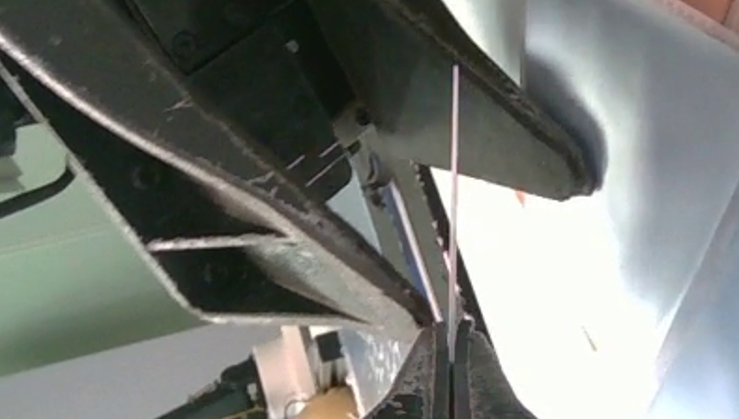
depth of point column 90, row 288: 1925 millimetres
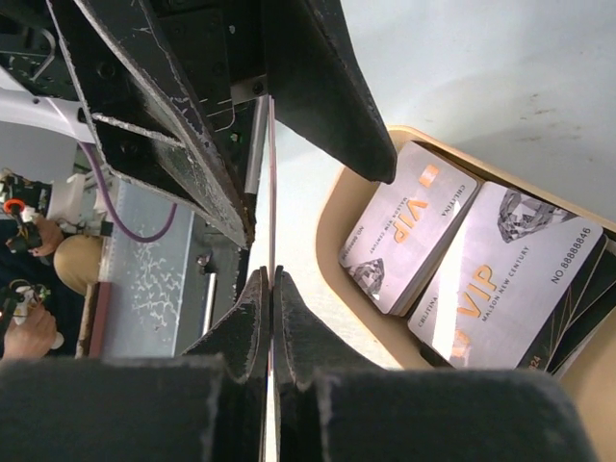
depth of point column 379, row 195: 250 millimetres
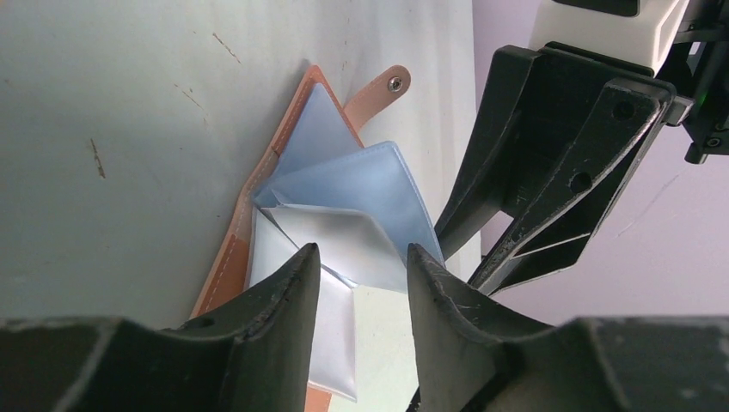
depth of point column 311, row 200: 160 millimetres
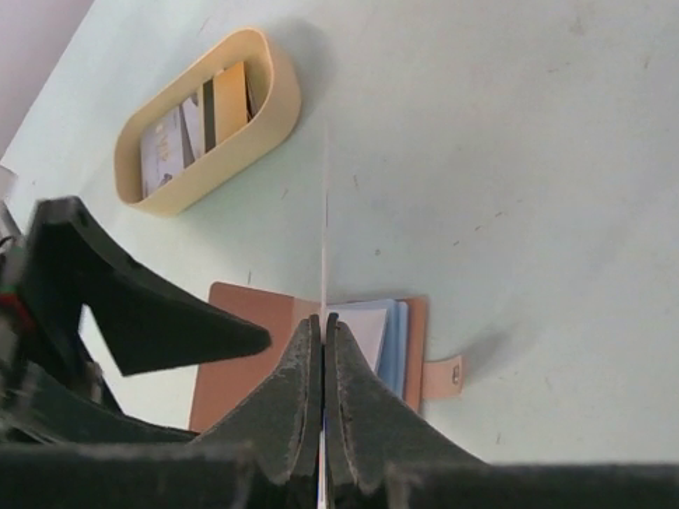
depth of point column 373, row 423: 84 millimetres
